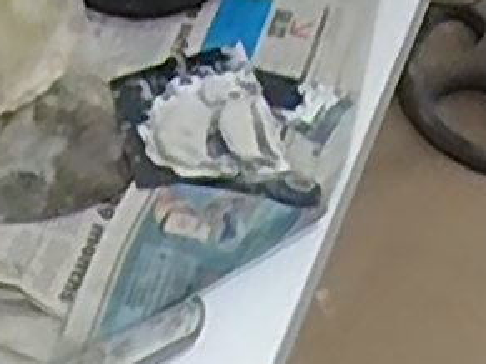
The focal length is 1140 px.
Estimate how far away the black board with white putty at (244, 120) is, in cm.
78.6
